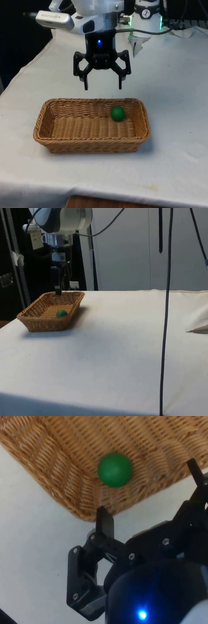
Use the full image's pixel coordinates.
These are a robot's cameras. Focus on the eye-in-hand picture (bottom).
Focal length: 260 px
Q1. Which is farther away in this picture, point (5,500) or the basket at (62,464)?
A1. Point (5,500)

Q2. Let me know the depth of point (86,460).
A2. Approximately 34.6 cm

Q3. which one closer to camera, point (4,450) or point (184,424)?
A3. Point (184,424)

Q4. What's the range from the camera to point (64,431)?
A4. Approximately 32.9 cm

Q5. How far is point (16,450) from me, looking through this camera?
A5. Approximately 29.3 cm

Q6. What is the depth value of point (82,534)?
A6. Approximately 44.4 cm

